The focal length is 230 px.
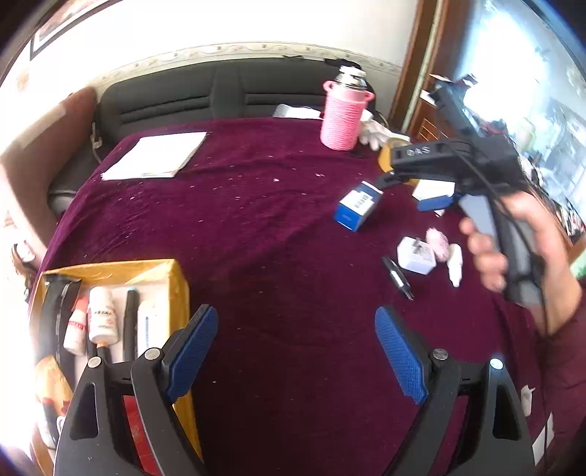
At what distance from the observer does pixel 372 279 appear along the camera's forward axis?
9.99 inches

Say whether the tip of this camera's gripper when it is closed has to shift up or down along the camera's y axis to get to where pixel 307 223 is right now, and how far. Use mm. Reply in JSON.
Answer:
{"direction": "up", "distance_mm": 67}

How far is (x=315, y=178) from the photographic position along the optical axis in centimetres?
36.5

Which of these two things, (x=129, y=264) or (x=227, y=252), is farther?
(x=227, y=252)

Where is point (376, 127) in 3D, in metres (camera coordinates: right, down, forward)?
(0.190, -0.277, 0.440)

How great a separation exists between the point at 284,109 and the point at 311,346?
3.884 ft

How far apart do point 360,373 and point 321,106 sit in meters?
1.389

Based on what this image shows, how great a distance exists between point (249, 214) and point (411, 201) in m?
0.284

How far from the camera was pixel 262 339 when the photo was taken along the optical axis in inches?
7.80

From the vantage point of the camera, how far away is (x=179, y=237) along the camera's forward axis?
10.24 inches

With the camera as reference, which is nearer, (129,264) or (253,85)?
(129,264)

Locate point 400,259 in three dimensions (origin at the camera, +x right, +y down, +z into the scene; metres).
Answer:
(0.137, 0.015, 0.269)

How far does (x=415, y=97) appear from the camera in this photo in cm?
101.8

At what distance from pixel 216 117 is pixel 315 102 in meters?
0.588

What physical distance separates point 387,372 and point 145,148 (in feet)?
1.900

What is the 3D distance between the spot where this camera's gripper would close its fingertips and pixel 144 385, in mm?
94

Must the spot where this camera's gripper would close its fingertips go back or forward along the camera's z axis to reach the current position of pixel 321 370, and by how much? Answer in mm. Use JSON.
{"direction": "forward", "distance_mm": 55}

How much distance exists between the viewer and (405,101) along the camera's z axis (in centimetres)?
118.5

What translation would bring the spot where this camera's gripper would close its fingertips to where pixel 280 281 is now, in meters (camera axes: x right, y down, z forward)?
(-0.014, 0.001, 0.109)

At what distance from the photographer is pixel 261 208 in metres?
0.305

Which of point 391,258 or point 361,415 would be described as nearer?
point 361,415

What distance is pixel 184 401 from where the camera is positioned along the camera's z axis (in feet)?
0.432

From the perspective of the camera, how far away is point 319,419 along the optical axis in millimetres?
155

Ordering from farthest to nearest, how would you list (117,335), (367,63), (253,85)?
(367,63) > (253,85) > (117,335)

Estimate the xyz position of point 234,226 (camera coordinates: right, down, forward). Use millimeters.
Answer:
(-75, -27, 280)

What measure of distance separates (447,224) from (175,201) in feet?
1.507

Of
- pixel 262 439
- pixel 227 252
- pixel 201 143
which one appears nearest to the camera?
pixel 262 439
